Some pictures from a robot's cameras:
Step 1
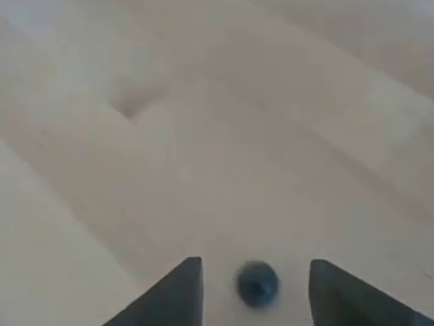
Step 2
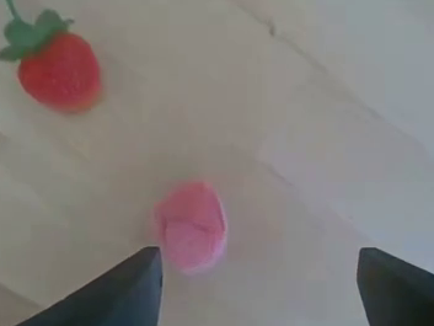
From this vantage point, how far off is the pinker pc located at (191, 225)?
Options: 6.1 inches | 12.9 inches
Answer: 6.1 inches
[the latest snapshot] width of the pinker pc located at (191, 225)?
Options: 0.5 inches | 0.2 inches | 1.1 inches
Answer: 1.1 inches
